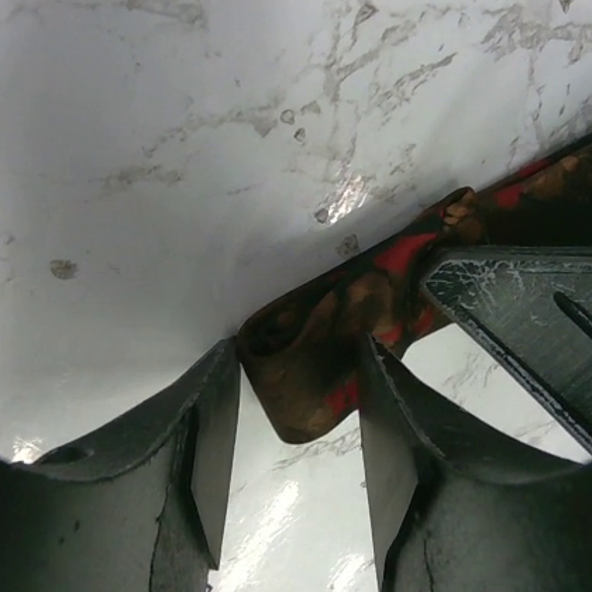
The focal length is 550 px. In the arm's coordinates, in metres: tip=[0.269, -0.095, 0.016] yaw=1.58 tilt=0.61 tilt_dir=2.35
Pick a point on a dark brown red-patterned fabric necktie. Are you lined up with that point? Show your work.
Dark brown red-patterned fabric necktie: pixel (581, 193)
Where the gripper would land if lowered straight down: (296, 350)
Offset right in the picture ≈ 0.095 m
Offset up in the picture ≈ 0.032 m
Picture right, in the arm's axes = (cos(yaw), sin(yaw)) = (cos(1.58), sin(1.58)) = (-0.009, 1.000)
Picture up, in the arm's axes = (-sin(yaw), cos(yaw)) = (-1.000, -0.009)
Move = offset right * picture right + offset up * picture up = 0.095 * (-0.009, 1.000) + 0.032 * (-1.000, -0.009) = (-0.033, 0.095) m
New position = tip + move = (0.269, -0.095) + (-0.033, 0.095) = (0.236, 0.000) m
Distance to move = sqrt((-0.033)^2 + 0.095^2) = 0.101 m
Lined up (within 0.02 m)? 0.101 >= 0.02, so no
